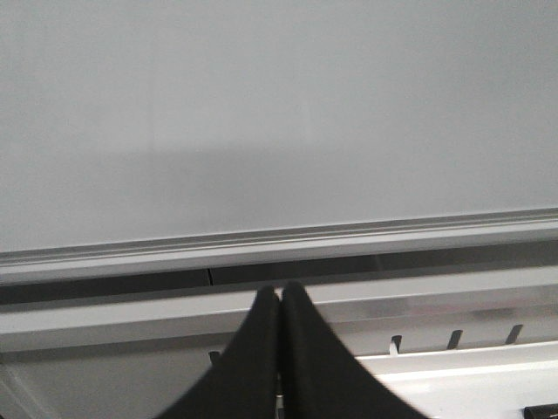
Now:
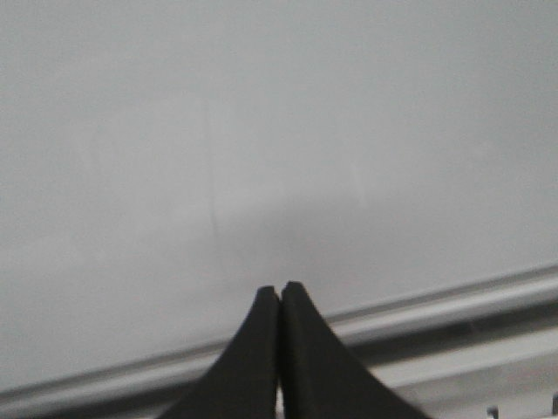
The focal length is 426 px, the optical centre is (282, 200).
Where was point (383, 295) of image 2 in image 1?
[311, 219]
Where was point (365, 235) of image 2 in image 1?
[305, 153]
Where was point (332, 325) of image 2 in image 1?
[255, 240]
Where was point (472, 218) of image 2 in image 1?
[412, 154]
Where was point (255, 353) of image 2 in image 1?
on the gripper
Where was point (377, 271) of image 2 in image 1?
[309, 193]
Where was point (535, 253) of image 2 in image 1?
[462, 199]
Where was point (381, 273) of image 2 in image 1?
[313, 197]
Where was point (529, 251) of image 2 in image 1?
[457, 197]
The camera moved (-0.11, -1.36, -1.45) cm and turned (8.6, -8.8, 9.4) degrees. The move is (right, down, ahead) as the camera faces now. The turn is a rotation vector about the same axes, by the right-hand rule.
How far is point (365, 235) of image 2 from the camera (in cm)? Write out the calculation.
Same point in image 1: (305, 153)
Lens distortion: small
Corrected for the turn = (305, 153) rotated by (-8.6, 8.8, -9.4) degrees = (368, 208)
Parallax in y = 208 - 235 = -27 px
Pixels from centre = 208 - 200 = 8 px
Depth = (focal length * move down - pixels from centre * move ahead) / parallax = (426 * (-1.36) - 8 * (-1.45)) / (-27) = (-579.36 - (-11.6)) / (-27) = -567.76 / (-27) = 21.0 cm
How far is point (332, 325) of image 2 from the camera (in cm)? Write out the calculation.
Same point in image 1: (255, 240)
Lens distortion: small
Corrected for the turn = (255, 240) rotated by (-8.6, 8.8, -9.4) degrees = (333, 305)
Parallax in y = 305 - 325 = -20 px
Pixels from centre = 305 - 200 = 105 px
Depth = (focal length * move down - pixels from centre * move ahead) / parallax = (426 * (-1.36) - 105 * (-1.45)) / (-20) = (-579.36 - (-152.25)) / (-20) = -427.11 / (-20) = 21.4 cm
